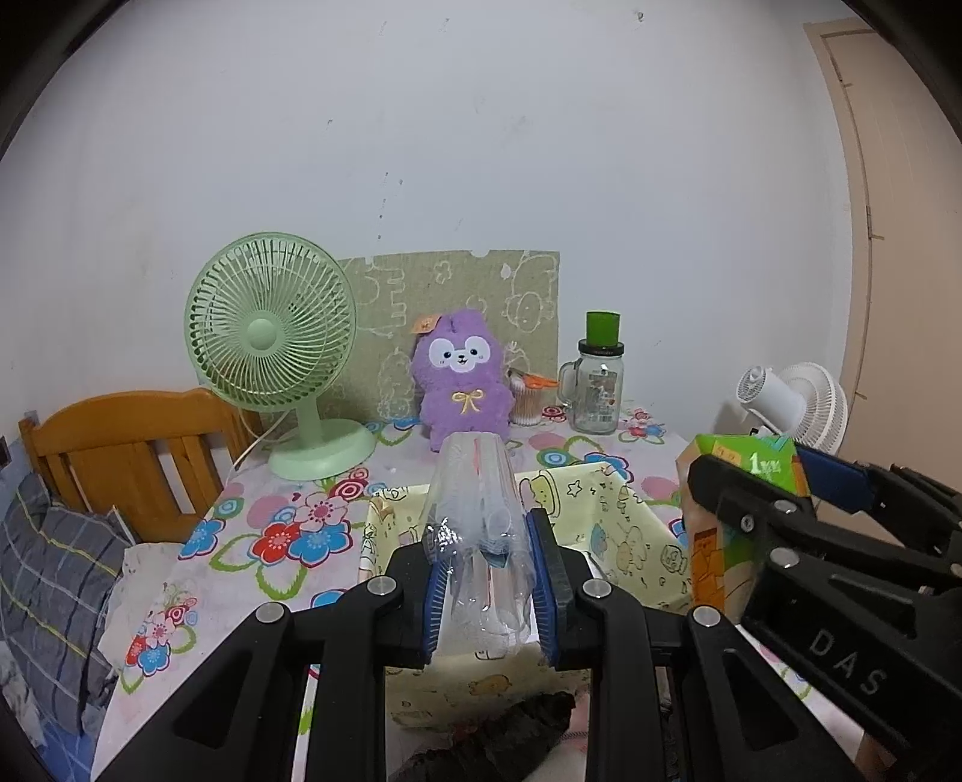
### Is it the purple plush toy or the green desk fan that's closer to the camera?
the green desk fan

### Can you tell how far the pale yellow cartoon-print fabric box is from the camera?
roughly 30.6 centimeters

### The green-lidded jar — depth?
roughly 54.3 centimeters

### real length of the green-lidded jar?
roughly 18.7 centimeters

